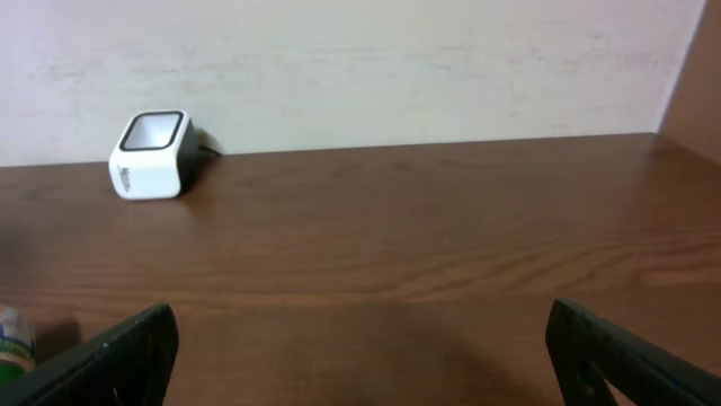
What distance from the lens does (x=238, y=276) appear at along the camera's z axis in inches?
13.73

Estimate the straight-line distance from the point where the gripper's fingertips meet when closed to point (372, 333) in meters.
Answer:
0.205

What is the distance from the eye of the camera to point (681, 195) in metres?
0.437

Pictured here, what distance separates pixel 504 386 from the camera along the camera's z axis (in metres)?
0.245

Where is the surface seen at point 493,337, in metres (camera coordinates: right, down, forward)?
(0.105, 0.104, 0.278)

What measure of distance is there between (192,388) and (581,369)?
0.256 meters

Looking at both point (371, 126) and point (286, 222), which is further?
point (371, 126)

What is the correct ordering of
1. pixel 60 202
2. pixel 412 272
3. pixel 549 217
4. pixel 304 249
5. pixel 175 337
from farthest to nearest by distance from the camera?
pixel 60 202 > pixel 549 217 > pixel 304 249 > pixel 412 272 > pixel 175 337

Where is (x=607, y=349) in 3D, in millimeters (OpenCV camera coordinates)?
(50, 30, 73)

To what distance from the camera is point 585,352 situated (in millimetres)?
79

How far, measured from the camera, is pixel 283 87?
54.0cm

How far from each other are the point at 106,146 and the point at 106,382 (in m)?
0.626

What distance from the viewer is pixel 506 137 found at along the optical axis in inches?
23.58

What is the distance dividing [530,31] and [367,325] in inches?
18.72

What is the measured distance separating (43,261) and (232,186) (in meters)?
0.217

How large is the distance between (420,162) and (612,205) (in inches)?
9.55

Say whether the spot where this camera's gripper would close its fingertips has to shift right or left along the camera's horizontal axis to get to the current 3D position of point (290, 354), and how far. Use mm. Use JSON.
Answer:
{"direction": "left", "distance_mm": 50}

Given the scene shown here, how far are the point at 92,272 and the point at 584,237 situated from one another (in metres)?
0.501

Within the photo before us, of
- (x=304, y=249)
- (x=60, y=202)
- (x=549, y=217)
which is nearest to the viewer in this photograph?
(x=304, y=249)

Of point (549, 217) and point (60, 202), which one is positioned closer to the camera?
point (549, 217)

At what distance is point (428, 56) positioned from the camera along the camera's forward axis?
529 mm

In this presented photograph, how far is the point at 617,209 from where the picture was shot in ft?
1.373

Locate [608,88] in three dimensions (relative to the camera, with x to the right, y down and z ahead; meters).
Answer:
(0.394, -0.177, 0.566)

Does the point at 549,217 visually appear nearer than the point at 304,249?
No

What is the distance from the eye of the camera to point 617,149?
55.3cm

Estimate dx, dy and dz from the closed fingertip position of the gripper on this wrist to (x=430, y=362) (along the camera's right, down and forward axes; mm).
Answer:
(53, 81, 168)

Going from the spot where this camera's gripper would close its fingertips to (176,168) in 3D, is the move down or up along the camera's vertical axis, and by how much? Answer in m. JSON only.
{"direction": "up", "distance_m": 0.077}
